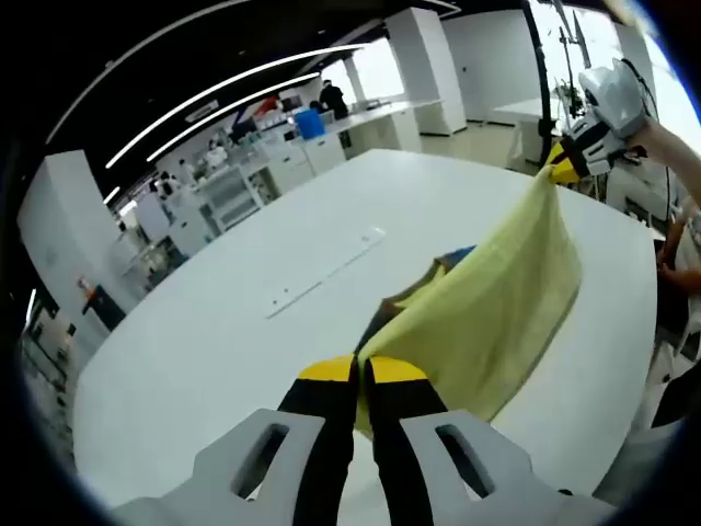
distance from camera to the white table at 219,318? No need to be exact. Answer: Roughly 44 cm from the viewpoint.
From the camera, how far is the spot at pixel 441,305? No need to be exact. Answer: 13 cm or so.
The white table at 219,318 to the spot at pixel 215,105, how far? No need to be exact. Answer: Roughly 662 cm.
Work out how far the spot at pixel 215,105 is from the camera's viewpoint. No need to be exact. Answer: About 424 cm from the camera.
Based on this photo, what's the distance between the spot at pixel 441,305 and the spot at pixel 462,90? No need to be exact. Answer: approx 539 cm
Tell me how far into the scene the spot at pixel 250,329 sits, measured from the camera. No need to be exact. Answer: Somewhere near 39 cm.
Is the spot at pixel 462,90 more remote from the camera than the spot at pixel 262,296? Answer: Yes.
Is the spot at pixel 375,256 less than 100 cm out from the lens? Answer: Yes.
